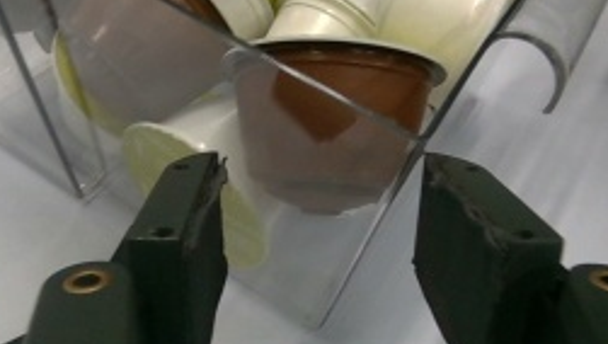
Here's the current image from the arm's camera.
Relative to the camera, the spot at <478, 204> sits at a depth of 3 inches.
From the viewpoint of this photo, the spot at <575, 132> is 9 inches away.
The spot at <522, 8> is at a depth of 4 inches.
